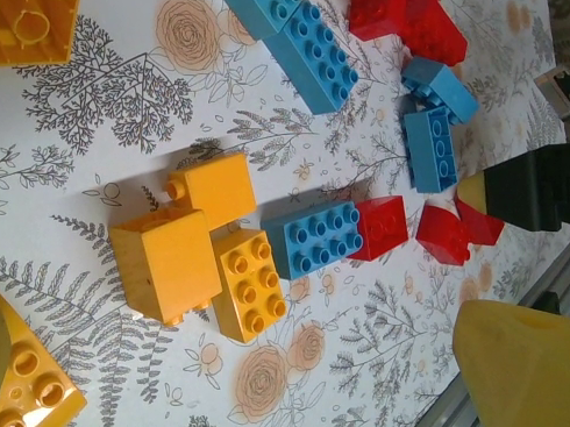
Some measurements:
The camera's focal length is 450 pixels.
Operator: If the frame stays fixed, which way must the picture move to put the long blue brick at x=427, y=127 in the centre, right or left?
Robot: left
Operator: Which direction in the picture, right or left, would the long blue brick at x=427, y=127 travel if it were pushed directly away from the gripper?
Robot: right
